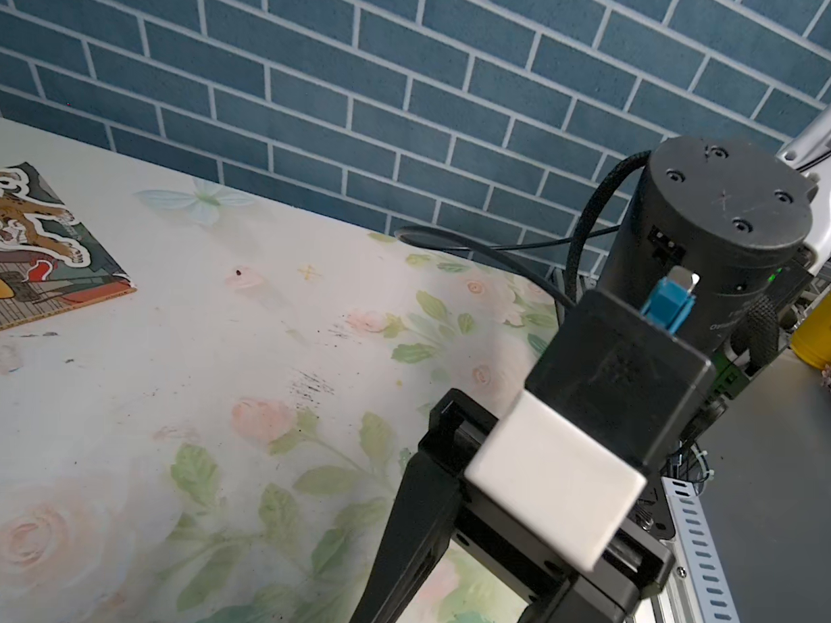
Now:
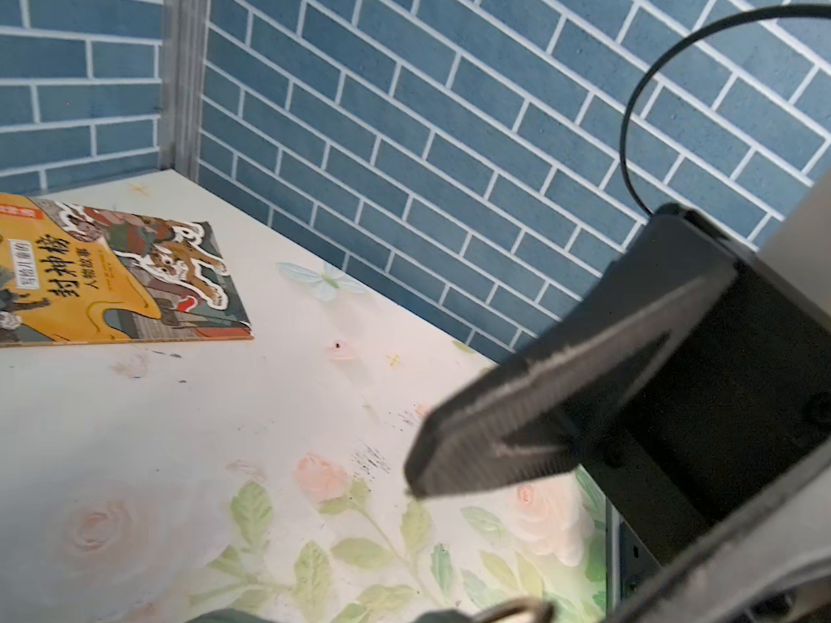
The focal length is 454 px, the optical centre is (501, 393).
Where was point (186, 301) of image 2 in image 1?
[37, 267]
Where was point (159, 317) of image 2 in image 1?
[11, 295]
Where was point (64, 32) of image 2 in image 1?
out of view
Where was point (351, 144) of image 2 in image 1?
[169, 13]
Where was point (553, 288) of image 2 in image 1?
[462, 141]
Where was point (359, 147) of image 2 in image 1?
[181, 14]
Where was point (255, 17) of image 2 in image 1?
out of view
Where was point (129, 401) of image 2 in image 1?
[13, 400]
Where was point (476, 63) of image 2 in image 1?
out of view
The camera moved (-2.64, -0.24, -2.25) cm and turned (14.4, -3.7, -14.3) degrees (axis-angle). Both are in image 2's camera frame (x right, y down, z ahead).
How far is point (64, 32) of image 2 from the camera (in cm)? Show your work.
Match in image 1: out of view, so can't triangulate
Depth: about 45.0 cm
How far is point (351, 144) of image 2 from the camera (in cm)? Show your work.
Match in image 1: (169, 13)
Lens distortion: small, but non-square pixels can throw off triangulation
Depth: about 59.3 cm
